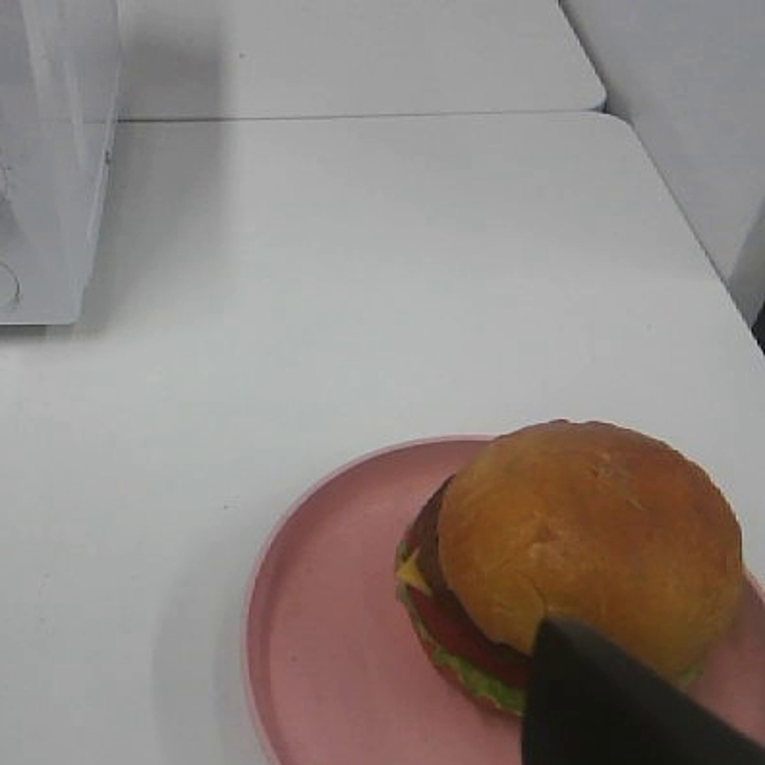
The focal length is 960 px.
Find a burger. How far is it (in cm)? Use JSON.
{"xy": [572, 561], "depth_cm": 31.7}
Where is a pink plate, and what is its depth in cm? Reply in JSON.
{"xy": [346, 717], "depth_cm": 36.0}
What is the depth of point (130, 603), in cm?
40.7
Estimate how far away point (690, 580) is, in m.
0.32
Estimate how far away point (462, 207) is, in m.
0.61
